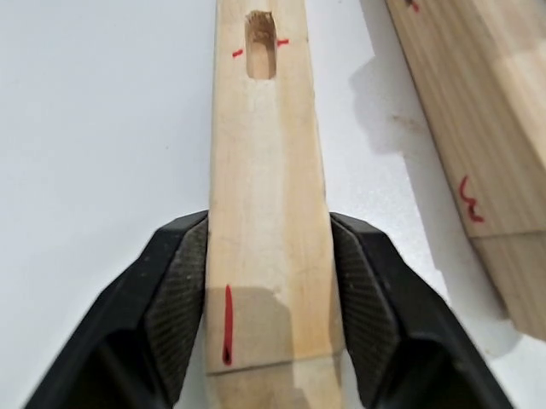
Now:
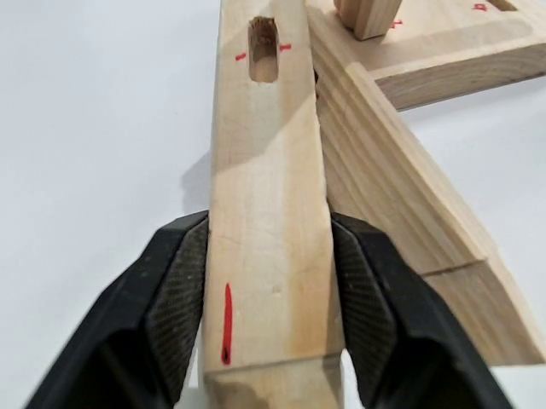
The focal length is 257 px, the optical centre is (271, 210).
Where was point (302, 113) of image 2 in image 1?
moved
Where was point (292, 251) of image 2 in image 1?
moved
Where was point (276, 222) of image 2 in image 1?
moved
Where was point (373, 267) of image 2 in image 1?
on the gripper
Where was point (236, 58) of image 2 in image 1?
moved
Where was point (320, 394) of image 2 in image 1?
moved
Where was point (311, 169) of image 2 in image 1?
moved
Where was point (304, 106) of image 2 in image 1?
moved
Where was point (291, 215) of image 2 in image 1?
moved
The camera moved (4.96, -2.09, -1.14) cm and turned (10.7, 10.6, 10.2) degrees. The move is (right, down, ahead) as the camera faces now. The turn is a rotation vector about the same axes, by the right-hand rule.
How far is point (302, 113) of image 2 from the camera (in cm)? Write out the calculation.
Same point in image 1: it moved, so can't triangulate
Depth by eye ≈ 10.0 cm
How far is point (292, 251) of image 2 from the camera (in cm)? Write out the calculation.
Same point in image 1: it moved, so can't triangulate
Depth by eye ≈ 7.9 cm
